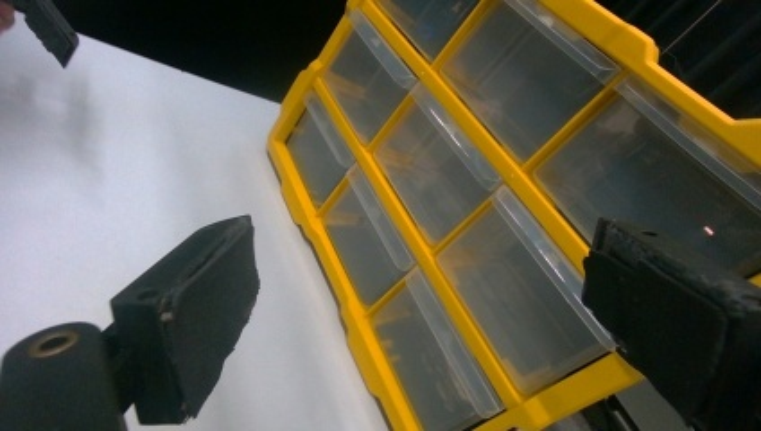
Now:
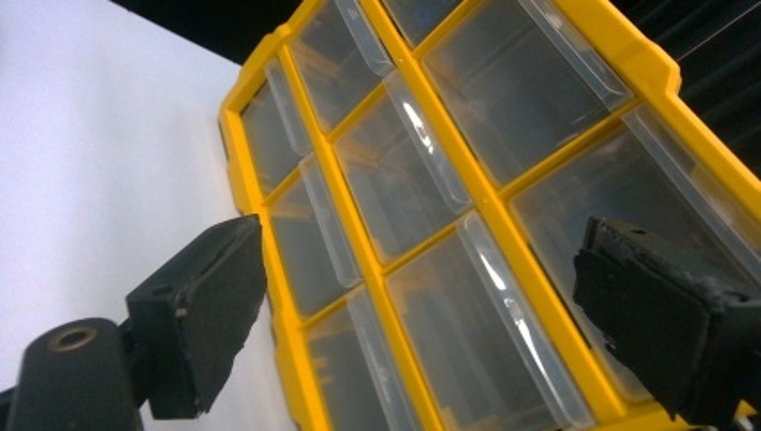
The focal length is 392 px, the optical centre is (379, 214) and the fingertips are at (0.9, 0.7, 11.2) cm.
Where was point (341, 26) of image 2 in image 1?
[366, 53]
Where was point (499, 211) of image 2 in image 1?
[526, 182]
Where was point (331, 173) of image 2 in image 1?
[375, 177]
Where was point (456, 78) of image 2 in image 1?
[471, 81]
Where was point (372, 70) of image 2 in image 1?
[399, 85]
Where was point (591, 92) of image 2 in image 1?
[586, 73]
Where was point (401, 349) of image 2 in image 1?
[459, 315]
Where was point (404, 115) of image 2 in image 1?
[432, 118]
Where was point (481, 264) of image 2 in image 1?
[519, 229]
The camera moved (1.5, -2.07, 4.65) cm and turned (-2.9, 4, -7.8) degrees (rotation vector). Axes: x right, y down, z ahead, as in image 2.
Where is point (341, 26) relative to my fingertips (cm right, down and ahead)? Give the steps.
Same point in image 1: (366, 53)
Lens distortion: small
Corrected for the turn = (366, 53) rotated by (2.9, -4, 7.8) degrees = (362, 27)
Disparity in x = 362 - 341 = 21 px
Pixels from centre = 362 - 379 = -17 px
Depth = (focal length * move right - pixels from centre * move ahead) / disparity = (392 * 1.5 - (-17) * 4.65) / 21 = (588 - (-79.05)) / 21 = 667.05 / 21 = 31.8 cm
Right of the camera = (x - centre x) * depth / focal length = (341 - 379) * 31.8 / 392 = -3.1 cm
Down from the camera = (y - centre y) * depth / focal length = (26 - 214) * 31.8 / 392 = -15.3 cm
Offset = (right, down, depth) - fingertips = (-3.1, -15.3, 31.8) - (0.9, 0.7, 11.2) = (-4.0, -16.0, 20.6) cm
Between the fingers? no
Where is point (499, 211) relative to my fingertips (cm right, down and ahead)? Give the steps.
Same point in image 1: (526, 182)
Lens distortion: small
Corrected for the turn = (526, 182) rotated by (2.9, -4, 7.8) degrees = (500, 181)
Disparity in y = 181 - 211 = -30 px
Pixels from centre = 181 - 214 = -33 px
Depth = (focal length * move down - pixels from centre * move ahead) / disparity = (392 * (-2.07) - (-33) * 4.65) / (-30) = (-811.44 - (-153.45)) / (-30) = -657.99 / (-30) = 21.9 cm
Right of the camera = (x - centre x) * depth / focal length = (499 - 379) * 21.9 / 392 = 6.7 cm
Down from the camera = (y - centre y) * depth / focal length = (211 - 214) * 21.9 / 392 = -0.2 cm
Offset = (right, down, depth) - fingertips = (6.7, -0.2, 21.9) - (0.9, 0.7, 11.2) = (5.8, -0.9, 10.7) cm
Between the fingers? no
